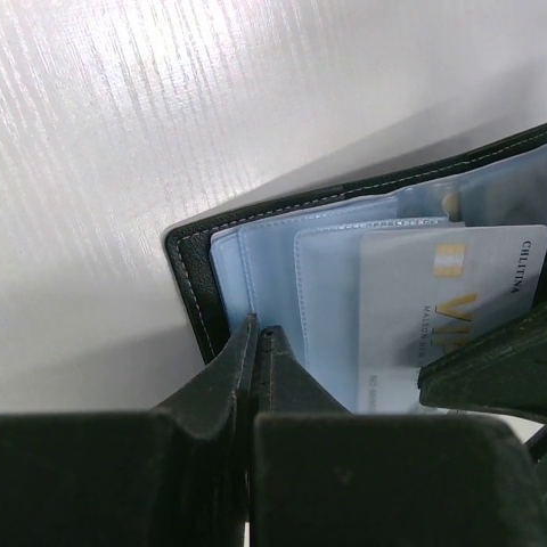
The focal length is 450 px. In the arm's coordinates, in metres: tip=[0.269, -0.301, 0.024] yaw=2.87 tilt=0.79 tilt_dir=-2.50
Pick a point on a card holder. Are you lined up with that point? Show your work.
Card holder: pixel (506, 160)
Spot straight below the gripper: (253, 326)
Offset right in the picture ≈ 0.081 m
Offset up in the picture ≈ 0.056 m
Picture right, in the arm's axes = (cos(yaw), sin(yaw)) = (cos(2.87), sin(2.87)) = (-0.963, 0.268)
Picture up, in the arm's axes = (-sin(yaw), cos(yaw)) = (-0.268, -0.963)
Move = offset right × picture right + offset up × picture up = 0.081 × (-0.963, 0.268) + 0.056 × (-0.268, -0.963) = (-0.093, -0.032) m
Goal = tip + move = (0.269, -0.301) + (-0.093, -0.032) = (0.176, -0.333) m
Distance to move = √((-0.093)² + (-0.032)²) = 0.098 m
Lined up (within 0.02 m)? 0.098 ≥ 0.02, so no
